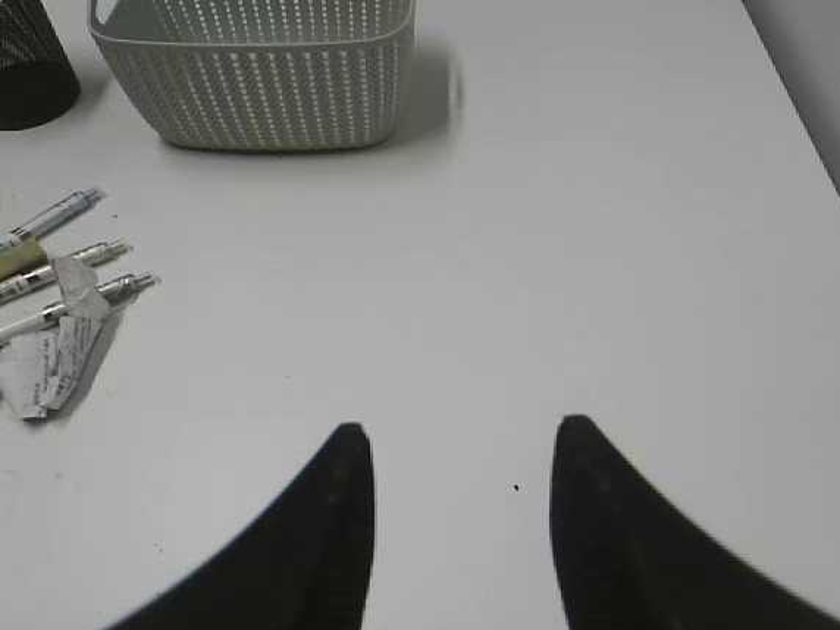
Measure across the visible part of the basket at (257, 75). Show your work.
True span ≈ 18.4 cm
Opposite edges: (116, 76), (404, 76)
Apparent span = 404 - 116 = 288 px
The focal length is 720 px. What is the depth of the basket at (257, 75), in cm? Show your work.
Depth = focal length · true span / apparent span = 720 · 18.4 / 288 = 46.0 cm
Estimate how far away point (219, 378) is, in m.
0.398
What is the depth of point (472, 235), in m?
0.463
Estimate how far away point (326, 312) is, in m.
0.425
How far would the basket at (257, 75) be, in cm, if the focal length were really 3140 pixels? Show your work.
Depth = focal length · true span / apparent span = 3140 · 18.4 / 288 = 200.6 cm
